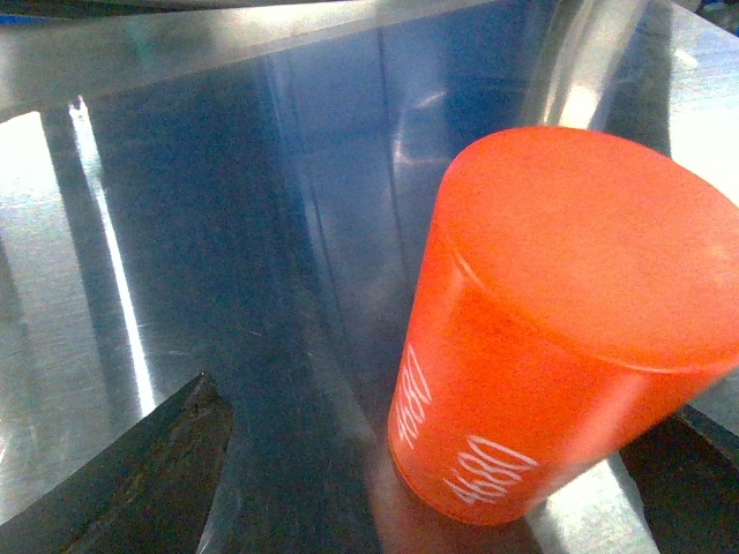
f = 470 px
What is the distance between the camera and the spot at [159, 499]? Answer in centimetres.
7.1cm, roughly.
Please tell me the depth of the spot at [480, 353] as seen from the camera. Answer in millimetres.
Somewhere near 64mm.
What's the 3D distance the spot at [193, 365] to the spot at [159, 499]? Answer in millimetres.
I'd say 90mm.
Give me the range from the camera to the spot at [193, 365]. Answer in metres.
0.156m from the camera.
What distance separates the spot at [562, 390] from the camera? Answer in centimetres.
I'd say 6.0cm.
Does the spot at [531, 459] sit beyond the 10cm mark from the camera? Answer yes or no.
No
